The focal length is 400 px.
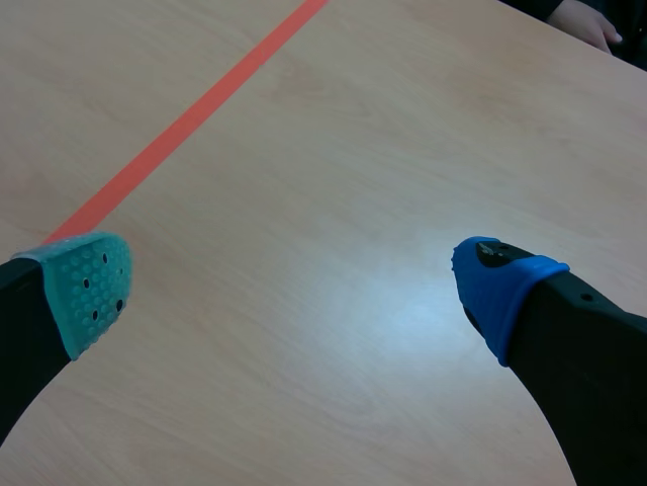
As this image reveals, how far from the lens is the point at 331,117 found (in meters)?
0.39

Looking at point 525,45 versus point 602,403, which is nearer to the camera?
point 602,403

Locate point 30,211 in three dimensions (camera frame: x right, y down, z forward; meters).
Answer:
(-0.228, -0.023, 0.298)

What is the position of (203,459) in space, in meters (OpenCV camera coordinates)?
(-0.079, 0.136, 0.244)

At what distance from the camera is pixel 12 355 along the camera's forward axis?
2.94 inches

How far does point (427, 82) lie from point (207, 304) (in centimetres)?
32.5

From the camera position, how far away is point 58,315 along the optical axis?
0.08 metres

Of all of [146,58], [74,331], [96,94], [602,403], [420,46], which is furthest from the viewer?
[420,46]

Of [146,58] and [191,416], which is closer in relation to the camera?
[191,416]

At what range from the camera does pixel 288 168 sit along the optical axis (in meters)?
0.35

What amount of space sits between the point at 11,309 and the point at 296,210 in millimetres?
265

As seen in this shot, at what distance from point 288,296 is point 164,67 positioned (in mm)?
262

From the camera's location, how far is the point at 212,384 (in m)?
0.26

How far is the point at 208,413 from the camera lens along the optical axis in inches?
10.08

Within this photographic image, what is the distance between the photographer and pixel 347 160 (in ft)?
1.20

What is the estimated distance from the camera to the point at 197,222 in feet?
1.03

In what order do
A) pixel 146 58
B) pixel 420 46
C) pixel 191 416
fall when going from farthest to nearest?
pixel 420 46, pixel 146 58, pixel 191 416

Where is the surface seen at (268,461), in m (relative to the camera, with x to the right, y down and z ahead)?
(-0.039, 0.140, 0.249)

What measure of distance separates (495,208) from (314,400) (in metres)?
0.24

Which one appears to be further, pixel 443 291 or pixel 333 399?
pixel 443 291

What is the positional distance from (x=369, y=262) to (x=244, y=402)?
5.51 inches

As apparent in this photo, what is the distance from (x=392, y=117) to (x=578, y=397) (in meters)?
0.36

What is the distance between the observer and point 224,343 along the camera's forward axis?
0.28m
